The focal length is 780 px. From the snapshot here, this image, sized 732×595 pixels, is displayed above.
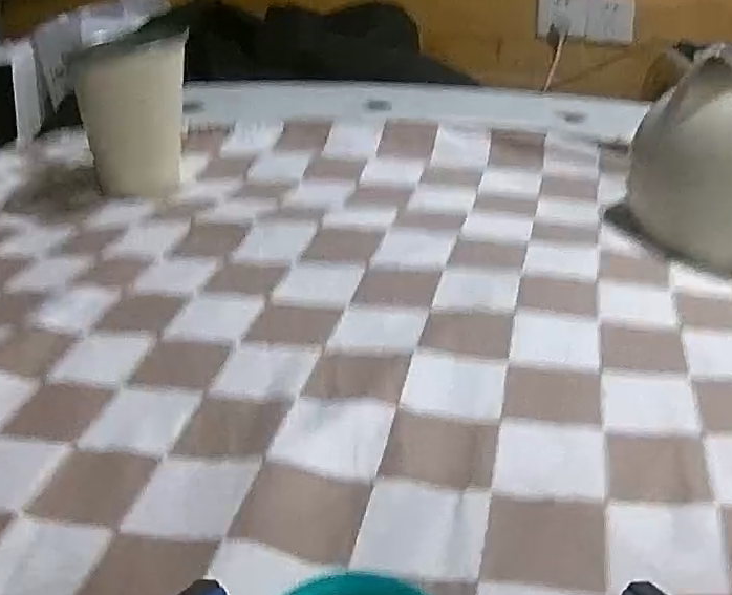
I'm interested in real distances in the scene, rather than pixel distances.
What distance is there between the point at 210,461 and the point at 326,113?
1.291 ft

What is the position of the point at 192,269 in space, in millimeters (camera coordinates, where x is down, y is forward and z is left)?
(-16, 401, 90)

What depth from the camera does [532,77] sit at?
132.5 centimetres

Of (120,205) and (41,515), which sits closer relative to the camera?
(41,515)

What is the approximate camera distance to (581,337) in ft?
1.087

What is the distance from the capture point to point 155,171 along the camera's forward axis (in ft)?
1.644

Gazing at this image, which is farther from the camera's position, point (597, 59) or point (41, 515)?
point (597, 59)

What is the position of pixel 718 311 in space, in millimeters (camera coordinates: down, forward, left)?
(3, 356, -171)

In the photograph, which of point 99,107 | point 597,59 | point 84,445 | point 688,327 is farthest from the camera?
point 597,59

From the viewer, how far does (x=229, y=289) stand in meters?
0.381

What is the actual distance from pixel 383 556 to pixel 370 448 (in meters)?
0.052

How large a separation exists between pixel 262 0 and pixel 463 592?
1.296 meters

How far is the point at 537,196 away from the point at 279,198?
158 millimetres

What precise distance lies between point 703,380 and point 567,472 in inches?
3.58

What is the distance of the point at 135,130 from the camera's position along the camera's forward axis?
483mm

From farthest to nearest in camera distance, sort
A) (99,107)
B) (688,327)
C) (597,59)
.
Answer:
(597,59) → (99,107) → (688,327)

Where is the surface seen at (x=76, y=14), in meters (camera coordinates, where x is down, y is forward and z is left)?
(-0.487, 1.199, 0.487)

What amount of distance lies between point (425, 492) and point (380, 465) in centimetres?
2.1

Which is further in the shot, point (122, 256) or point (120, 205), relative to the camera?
point (120, 205)

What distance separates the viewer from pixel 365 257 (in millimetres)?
406

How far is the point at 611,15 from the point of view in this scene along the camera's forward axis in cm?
126.2

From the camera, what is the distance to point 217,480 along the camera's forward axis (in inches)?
10.02

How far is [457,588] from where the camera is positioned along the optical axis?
0.688ft
